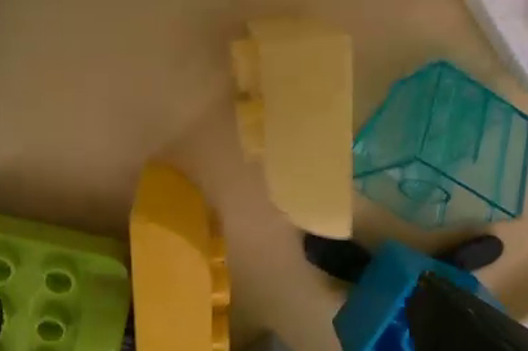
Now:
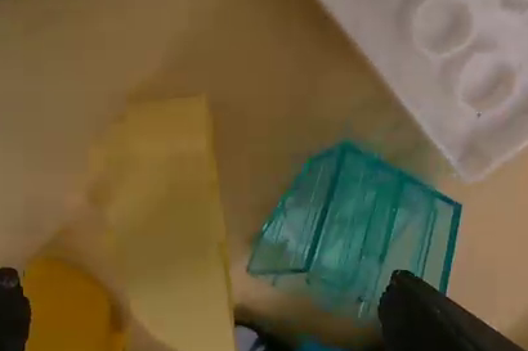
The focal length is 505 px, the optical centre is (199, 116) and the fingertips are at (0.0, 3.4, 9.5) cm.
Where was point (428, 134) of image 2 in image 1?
[513, 52]
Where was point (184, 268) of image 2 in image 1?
[318, 149]
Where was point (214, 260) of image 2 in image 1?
[345, 142]
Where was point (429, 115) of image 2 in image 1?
[514, 37]
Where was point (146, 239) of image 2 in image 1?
[288, 123]
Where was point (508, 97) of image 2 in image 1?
out of view
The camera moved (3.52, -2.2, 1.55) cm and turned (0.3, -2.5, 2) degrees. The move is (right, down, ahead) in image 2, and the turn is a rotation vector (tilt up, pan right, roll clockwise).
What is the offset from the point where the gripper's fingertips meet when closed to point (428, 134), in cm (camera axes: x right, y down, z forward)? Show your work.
In image 1: (513, 52)
Lens distortion: small
Corrected for the turn = (513, 52) rotated by (-0.3, 2.5, -2) degrees = (542, 41)
Shift in x = 542 - 428 = 114 px
Pixels from centre = 542 - 199 = 343 px
Depth = (focal length * move right - pixels from centre * move ahead) / shift = (505 * 3.52 - 343 * 1.55) / 114 = (1777.6 - 531.65) / 114 = 1245.95 / 114 = 10.9 cm
Right of the camera = (x - centre x) * depth / focal length = (428 - 199) * 10.9 / 505 = 4.9 cm
Down from the camera = (y - centre y) * depth / focal length = (134 - 116) * 10.9 / 505 = 0.4 cm
From the fingertips = (right, down, depth) - fingertips = (4.9, 0.4, 10.9) - (0.0, 3.4, 9.5) = (4.9, -3.0, 1.4) cm
Between the fingers? no
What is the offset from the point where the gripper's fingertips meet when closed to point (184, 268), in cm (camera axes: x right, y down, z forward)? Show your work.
In image 1: (318, 149)
Lens distortion: small
Corrected for the turn = (318, 149) rotated by (-0.3, 2.5, -2) degrees = (343, 147)
Shift in x = 343 - 184 = 159 px
Pixels from centre = 343 - 199 = 144 px
Depth = (focal length * move right - pixels from centre * move ahead) / shift = (505 * 3.52 - 144 * 1.55) / 159 = (1777.6 - 223.2) / 159 = 1554.4 / 159 = 9.8 cm
Right of the camera = (x - centre x) * depth / focal length = (184 - 199) * 9.8 / 505 = -0.3 cm
Down from the camera = (y - centre y) * depth / focal length = (268 - 116) * 9.8 / 505 = 2.9 cm
From the fingertips = (right, down, depth) - fingertips = (-0.3, 2.9, 9.8) - (0.0, 3.4, 9.5) = (-0.3, -0.5, 0.3) cm
Between the fingers? maybe
